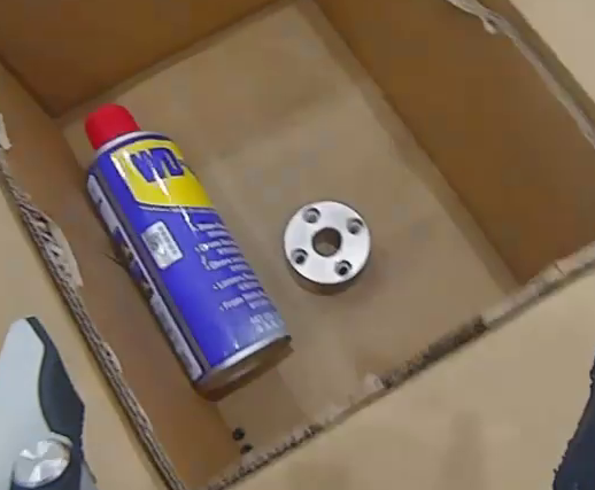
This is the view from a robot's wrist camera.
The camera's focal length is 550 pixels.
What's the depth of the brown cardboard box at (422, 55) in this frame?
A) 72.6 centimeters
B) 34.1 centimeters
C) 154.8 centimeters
B) 34.1 centimeters
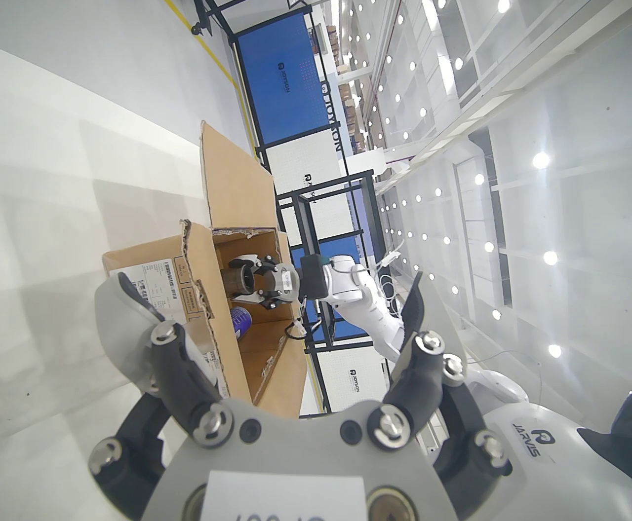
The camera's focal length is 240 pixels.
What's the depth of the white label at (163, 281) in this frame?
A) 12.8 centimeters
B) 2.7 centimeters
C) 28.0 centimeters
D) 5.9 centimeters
C) 28.0 centimeters
